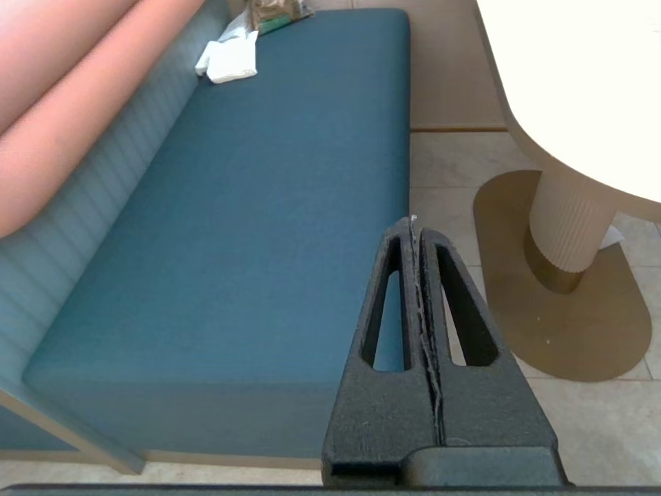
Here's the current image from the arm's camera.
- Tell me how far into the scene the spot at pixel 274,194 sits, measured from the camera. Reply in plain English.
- That's 81.6 cm.
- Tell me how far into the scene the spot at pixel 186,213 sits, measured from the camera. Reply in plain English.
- That's 81.4 cm.
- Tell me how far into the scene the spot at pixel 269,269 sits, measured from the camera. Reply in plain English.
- That's 69.7 cm.
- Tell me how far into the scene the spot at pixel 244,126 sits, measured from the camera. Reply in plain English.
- That's 98.7 cm.
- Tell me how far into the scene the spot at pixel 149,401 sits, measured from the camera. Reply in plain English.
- That's 66.1 cm.
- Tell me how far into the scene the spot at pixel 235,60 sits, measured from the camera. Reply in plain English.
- That's 120.4 cm.
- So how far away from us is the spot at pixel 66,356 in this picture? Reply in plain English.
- Approximately 64.4 cm.
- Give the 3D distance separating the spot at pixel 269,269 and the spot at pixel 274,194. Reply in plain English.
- I get 17.4 cm.
